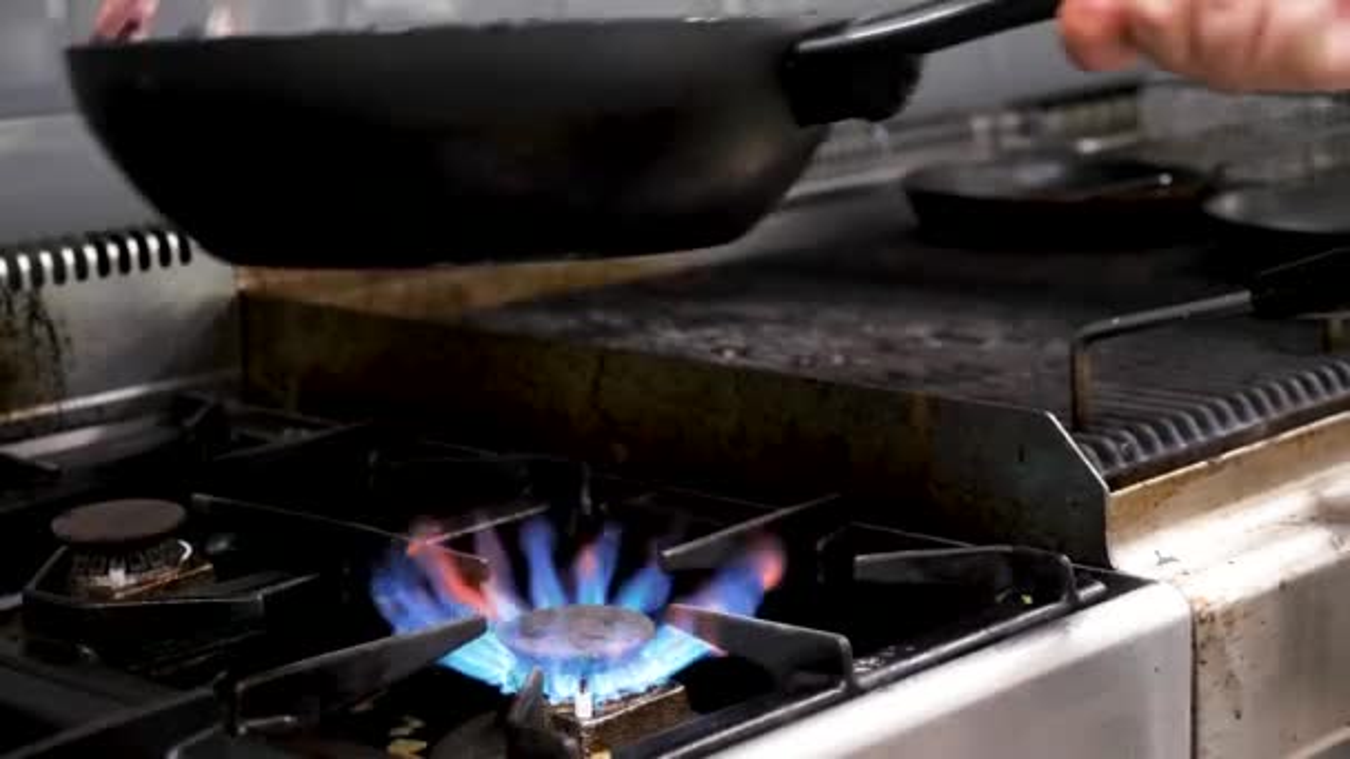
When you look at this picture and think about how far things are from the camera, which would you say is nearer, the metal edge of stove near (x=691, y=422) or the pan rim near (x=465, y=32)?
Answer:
the pan rim
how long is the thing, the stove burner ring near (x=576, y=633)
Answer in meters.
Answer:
0.08 metres
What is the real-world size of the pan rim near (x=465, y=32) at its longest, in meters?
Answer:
0.35 metres
